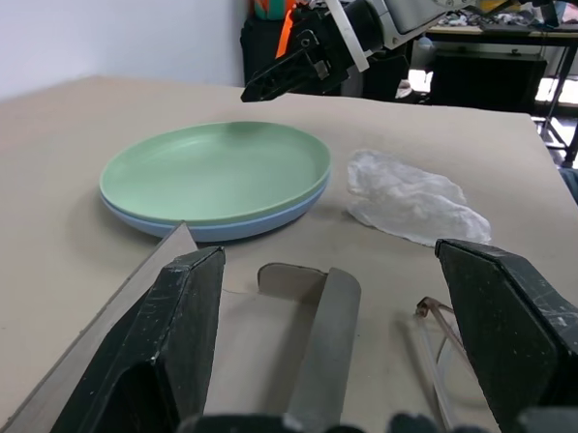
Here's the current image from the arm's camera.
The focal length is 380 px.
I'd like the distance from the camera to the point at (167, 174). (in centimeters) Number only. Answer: 35.1
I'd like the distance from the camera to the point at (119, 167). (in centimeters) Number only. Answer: 34.6
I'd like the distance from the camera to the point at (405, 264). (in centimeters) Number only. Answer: 25.3
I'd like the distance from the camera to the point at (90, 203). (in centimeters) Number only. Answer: 32.2
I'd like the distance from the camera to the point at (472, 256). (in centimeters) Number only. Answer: 8.6
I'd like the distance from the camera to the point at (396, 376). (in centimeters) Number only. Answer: 18.2
